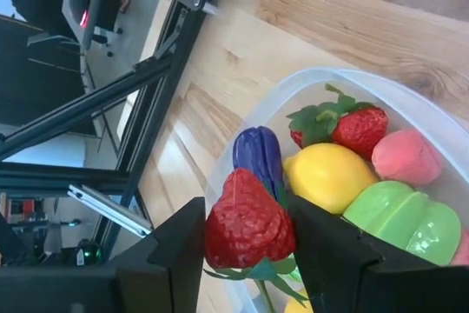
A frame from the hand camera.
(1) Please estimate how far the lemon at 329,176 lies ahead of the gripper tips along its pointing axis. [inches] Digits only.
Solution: 2.0
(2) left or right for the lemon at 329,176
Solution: right
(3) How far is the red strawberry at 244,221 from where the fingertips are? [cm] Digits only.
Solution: 1.5
